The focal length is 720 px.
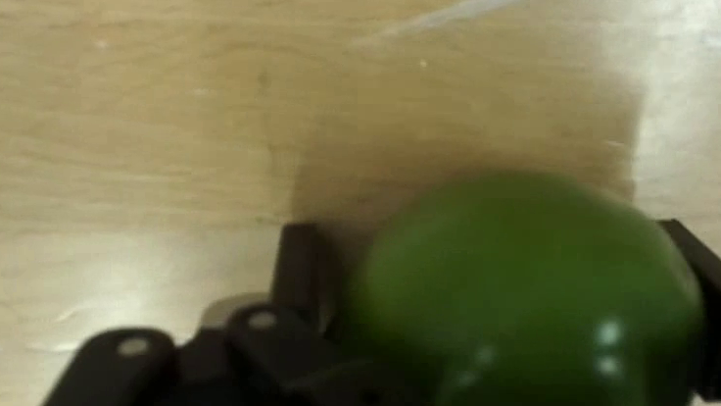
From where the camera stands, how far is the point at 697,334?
4.87 inches

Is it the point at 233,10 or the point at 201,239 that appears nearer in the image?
the point at 233,10

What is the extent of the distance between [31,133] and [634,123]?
0.120 metres

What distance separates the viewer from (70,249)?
0.152 metres

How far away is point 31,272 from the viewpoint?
0.154 meters

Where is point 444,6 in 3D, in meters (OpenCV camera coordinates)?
(0.016, -0.036, 0.135)

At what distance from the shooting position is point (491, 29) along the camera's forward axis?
138 millimetres

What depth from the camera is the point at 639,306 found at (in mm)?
117

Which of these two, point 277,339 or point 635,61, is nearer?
point 277,339

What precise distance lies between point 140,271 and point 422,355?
70mm

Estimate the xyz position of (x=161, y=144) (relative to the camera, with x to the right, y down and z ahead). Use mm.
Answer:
(-39, -11, 144)

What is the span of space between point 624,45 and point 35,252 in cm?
12.7

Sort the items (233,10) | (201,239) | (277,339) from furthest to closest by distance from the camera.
(201,239) → (233,10) → (277,339)

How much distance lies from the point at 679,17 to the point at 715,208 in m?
0.046

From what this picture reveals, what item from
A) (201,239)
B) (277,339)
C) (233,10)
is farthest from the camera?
(201,239)

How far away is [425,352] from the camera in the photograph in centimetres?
11.8

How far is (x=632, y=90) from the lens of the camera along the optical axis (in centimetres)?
14.5

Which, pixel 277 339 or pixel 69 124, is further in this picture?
pixel 69 124

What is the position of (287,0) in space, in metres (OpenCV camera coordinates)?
(-0.013, -0.037, 0.133)

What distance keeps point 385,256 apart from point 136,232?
5.6cm

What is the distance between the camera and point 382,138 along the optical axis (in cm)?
14.6

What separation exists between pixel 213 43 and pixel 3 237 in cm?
6.1

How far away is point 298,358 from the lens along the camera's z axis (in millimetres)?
102
